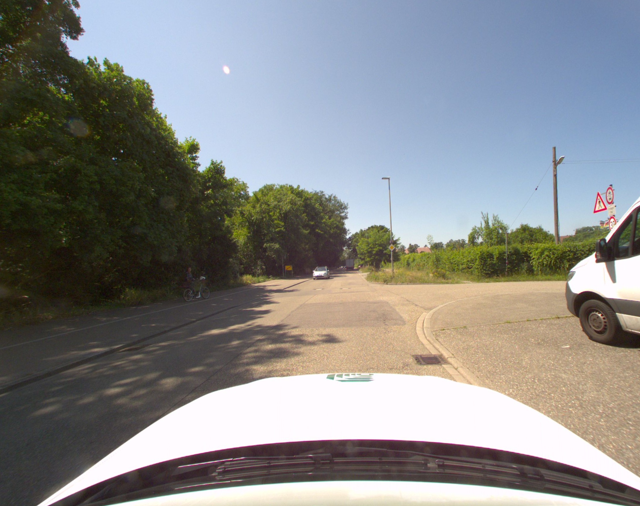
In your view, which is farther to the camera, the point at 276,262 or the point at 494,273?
the point at 276,262

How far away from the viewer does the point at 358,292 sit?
1598 cm

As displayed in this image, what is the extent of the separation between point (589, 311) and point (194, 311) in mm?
12224

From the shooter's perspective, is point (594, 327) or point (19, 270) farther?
point (19, 270)

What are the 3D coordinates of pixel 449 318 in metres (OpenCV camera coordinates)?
(3.27, 1.63, 6.96)

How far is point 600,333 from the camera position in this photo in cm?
416

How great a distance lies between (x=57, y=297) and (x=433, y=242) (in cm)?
2125

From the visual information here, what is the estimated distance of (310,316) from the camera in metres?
8.56

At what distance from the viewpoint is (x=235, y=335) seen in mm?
6932

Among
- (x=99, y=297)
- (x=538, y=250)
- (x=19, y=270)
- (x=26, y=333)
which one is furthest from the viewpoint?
(x=538, y=250)

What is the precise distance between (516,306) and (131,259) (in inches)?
635

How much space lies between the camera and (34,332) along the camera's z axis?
8.71 m

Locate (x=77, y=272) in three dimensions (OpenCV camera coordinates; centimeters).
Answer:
(-967, 82, 1265)

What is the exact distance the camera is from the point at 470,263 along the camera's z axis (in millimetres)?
19209

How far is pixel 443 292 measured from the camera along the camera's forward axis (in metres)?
12.5

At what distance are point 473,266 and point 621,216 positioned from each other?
1624cm

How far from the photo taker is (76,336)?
319 inches

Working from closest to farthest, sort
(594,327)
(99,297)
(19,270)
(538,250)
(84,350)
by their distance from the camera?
(594,327), (84,350), (19,270), (99,297), (538,250)

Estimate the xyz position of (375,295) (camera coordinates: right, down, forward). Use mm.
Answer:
(2592, 1951, 13085)

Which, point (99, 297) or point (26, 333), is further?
point (99, 297)

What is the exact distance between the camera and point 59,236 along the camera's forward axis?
9.93 m

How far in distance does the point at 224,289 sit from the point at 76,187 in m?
12.9

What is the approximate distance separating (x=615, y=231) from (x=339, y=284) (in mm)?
20603
